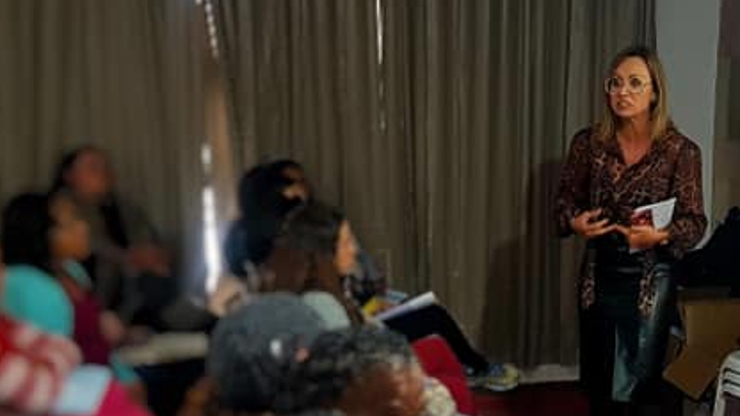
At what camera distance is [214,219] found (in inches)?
47.2

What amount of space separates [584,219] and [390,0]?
67 cm

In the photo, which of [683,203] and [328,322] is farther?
[683,203]

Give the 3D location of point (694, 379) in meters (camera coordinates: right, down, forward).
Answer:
(1.07, 0.57, 4.07)

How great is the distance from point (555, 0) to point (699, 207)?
1446 mm

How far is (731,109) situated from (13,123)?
3464 millimetres

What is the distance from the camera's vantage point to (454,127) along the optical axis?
1.55m

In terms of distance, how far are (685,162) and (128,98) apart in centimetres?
209

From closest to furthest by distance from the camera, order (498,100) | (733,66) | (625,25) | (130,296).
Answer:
(130,296)
(498,100)
(625,25)
(733,66)

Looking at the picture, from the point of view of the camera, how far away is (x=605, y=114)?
221 cm

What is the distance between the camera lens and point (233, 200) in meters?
1.21

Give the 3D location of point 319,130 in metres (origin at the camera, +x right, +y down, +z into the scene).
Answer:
(-0.05, -0.08, 1.31)

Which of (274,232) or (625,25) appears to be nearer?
(274,232)

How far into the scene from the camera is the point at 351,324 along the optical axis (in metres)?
1.32

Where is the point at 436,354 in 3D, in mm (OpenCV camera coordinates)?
(79, 175, 1498)

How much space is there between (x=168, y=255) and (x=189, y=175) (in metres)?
0.08

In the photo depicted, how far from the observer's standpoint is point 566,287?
6.46 feet

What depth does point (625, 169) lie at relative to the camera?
2740mm

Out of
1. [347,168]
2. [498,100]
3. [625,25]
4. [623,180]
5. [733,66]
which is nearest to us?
[347,168]

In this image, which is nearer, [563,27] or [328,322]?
[328,322]

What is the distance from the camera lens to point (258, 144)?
1235mm

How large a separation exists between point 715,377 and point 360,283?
2948mm

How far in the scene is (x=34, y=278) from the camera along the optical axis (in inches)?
42.3
